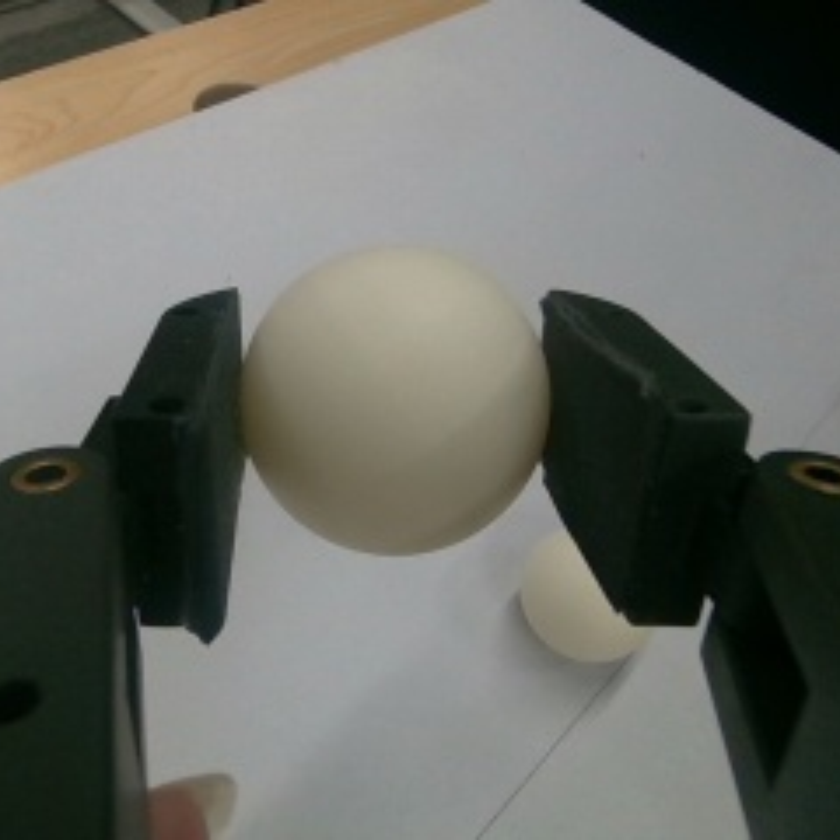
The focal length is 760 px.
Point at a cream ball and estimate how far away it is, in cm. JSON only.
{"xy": [393, 400], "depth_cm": 10.0}
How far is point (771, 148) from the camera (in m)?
0.430
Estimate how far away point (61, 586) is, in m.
0.063
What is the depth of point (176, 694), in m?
0.211
